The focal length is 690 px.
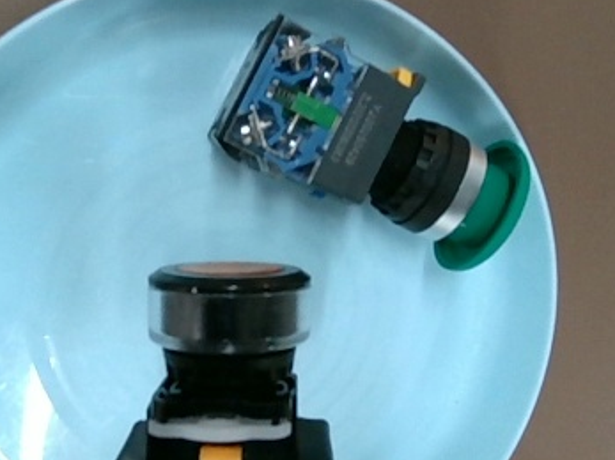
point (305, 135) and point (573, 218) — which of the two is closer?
point (305, 135)

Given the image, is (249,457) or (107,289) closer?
(249,457)

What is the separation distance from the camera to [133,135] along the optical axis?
0.591 ft

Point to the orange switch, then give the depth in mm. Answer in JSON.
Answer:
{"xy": [227, 331], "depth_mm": 134}

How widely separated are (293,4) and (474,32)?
0.06m

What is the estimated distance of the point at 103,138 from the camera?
0.584ft

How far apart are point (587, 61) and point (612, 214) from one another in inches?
2.00

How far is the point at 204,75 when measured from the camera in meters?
0.18

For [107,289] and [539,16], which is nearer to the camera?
[107,289]

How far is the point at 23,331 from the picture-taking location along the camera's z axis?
0.18 meters

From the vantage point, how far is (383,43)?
0.595 ft

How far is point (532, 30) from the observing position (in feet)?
0.68

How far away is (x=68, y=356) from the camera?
0.19 m

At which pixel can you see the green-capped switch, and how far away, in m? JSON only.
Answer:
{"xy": [357, 133], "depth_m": 0.169}

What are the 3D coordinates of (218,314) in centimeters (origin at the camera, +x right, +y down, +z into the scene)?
(-1.7, 1.6, 13.4)

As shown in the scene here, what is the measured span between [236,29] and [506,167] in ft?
0.26

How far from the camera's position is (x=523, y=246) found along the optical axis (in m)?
0.20

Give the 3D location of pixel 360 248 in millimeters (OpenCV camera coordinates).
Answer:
(15, 5, 203)
